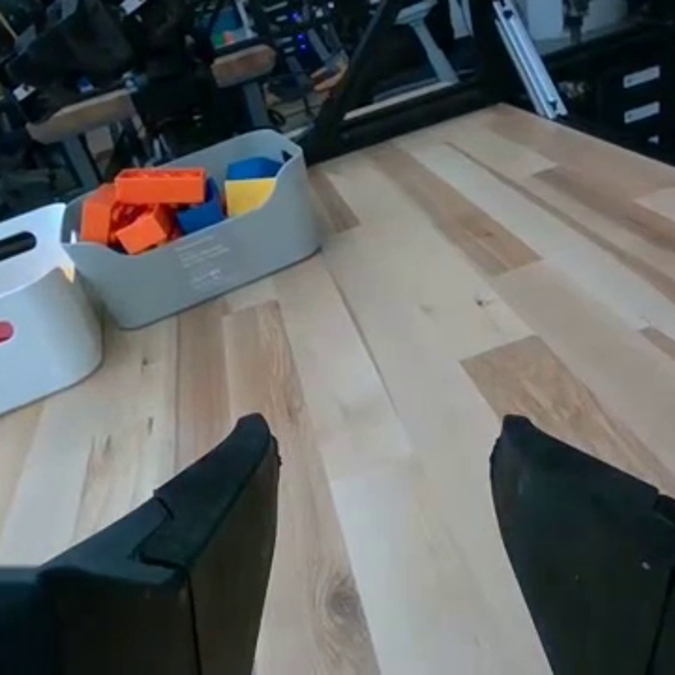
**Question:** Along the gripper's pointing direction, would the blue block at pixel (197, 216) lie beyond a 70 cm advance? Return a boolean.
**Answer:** False

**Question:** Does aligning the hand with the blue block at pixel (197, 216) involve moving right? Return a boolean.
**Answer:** False

